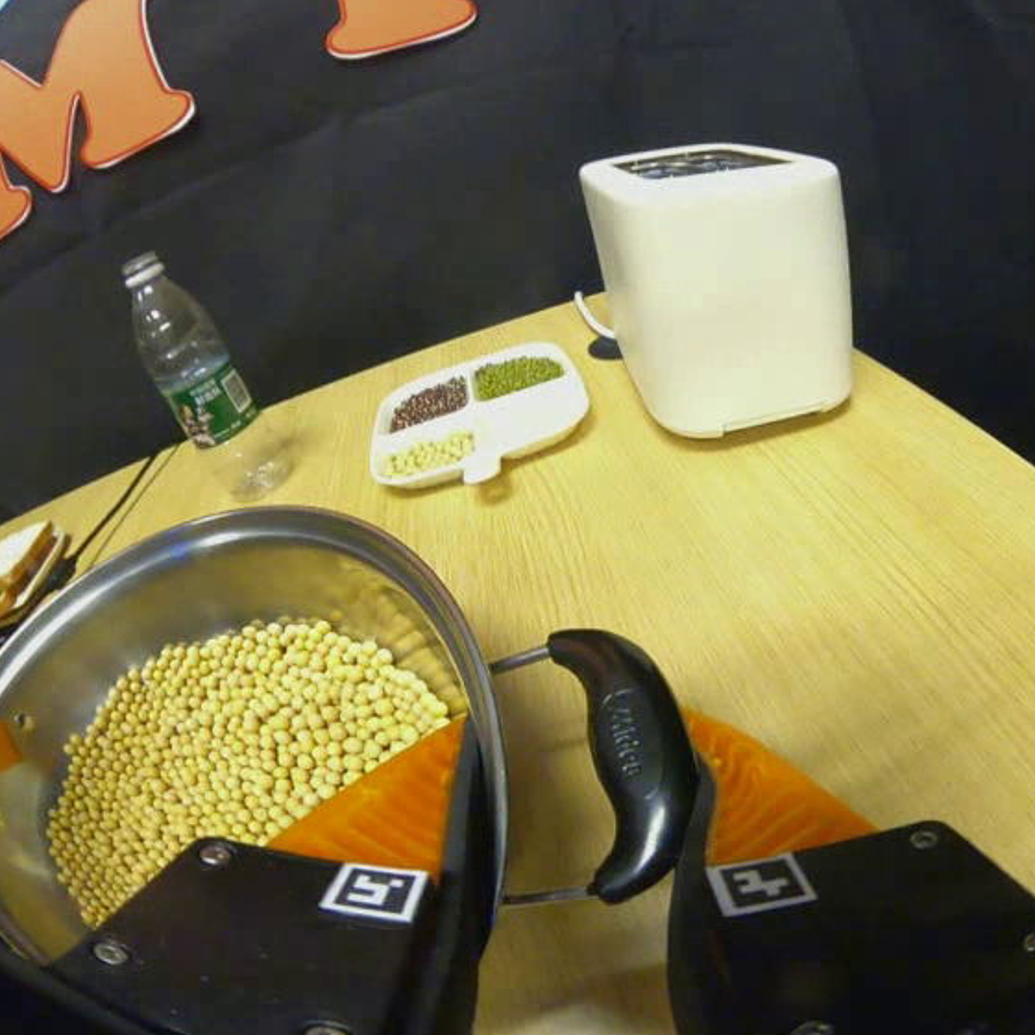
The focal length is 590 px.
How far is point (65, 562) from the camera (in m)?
0.425
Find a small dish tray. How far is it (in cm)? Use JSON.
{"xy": [525, 420], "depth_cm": 39.8}
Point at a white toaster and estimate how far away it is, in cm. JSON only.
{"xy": [723, 244], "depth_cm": 26.0}
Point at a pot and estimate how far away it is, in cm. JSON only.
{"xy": [246, 564], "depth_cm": 23.7}
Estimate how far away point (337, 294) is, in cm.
64.9
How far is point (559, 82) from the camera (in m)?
0.562
